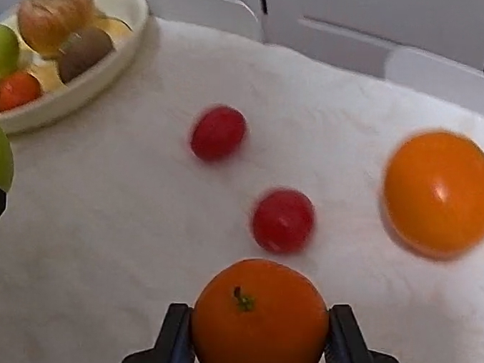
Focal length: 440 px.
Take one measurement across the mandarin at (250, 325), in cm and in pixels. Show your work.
Real size ≈ 3.4 cm
Edges: (194, 309), (324, 346)
Apparent size = √((324 − 194)² + (346 − 309)²) = 135 px
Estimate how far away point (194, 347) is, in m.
0.111
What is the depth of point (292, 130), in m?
0.267
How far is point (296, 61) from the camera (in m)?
0.305
